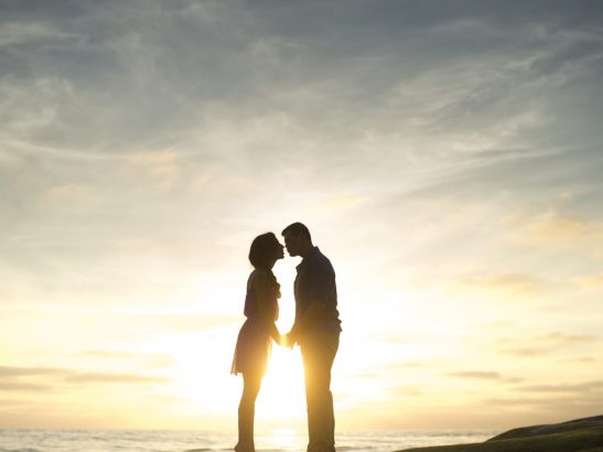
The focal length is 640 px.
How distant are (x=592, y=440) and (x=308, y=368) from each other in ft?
23.6

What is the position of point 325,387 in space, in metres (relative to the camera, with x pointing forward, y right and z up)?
(9.86, 0.38, -2.51)

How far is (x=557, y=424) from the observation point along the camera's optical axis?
64.0 ft

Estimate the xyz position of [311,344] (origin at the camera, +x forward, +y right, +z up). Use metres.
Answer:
(9.86, 0.15, -1.84)

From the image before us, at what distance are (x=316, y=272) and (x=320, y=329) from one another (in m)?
0.87

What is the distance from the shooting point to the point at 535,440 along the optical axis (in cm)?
1421

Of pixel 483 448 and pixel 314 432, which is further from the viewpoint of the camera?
pixel 483 448

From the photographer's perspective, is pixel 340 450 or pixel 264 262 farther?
pixel 340 450

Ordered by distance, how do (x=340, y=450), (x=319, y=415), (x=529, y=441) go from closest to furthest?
(x=319, y=415) < (x=529, y=441) < (x=340, y=450)

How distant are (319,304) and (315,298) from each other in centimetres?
11

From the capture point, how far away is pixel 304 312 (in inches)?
391

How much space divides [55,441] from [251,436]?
72.2 metres

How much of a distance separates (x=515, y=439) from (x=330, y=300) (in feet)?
24.8

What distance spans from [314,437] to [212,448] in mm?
59017

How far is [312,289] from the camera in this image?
32.3ft

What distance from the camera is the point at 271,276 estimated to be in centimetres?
1017

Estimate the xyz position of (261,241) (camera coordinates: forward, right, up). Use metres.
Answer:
(10.04, -0.63, -0.26)

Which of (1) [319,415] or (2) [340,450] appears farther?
(2) [340,450]

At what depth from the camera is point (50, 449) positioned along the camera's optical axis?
58.5 metres

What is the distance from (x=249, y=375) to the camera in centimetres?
1030

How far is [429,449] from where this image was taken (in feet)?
53.8

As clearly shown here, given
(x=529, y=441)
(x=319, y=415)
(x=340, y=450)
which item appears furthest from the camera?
(x=340, y=450)

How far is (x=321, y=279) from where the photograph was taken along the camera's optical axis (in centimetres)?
985
